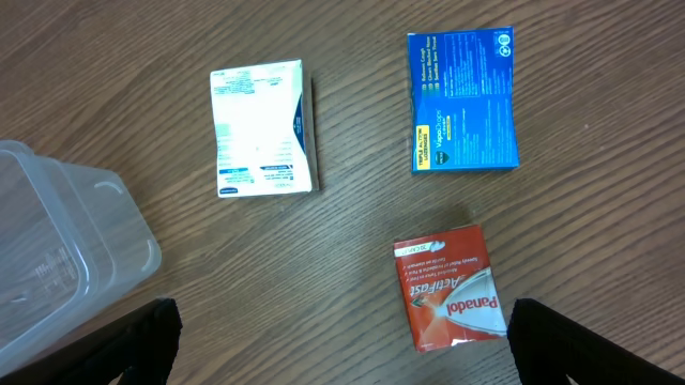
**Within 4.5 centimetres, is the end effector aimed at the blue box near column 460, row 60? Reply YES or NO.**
NO.

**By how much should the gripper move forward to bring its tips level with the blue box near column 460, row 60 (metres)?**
0.221 metres.

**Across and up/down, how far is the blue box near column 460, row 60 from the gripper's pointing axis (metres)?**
0.095 metres to the right, 0.052 metres up.

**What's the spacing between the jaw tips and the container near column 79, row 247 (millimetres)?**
225 millimetres.

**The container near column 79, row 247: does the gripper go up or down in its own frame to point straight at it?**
Down.

